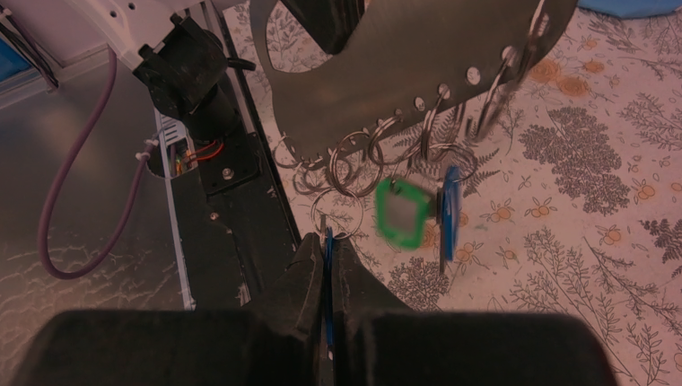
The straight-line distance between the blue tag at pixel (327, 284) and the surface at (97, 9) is 375 mm.
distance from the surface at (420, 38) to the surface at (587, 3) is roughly 524 mm
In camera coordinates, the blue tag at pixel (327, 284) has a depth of 96 mm.
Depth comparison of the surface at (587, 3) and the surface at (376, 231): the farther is the surface at (587, 3).
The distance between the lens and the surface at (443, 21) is 93 mm.
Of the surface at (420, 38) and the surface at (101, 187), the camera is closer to the surface at (420, 38).
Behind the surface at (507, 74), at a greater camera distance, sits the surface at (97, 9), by 252 mm.
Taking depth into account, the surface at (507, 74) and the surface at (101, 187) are 548 mm apart.
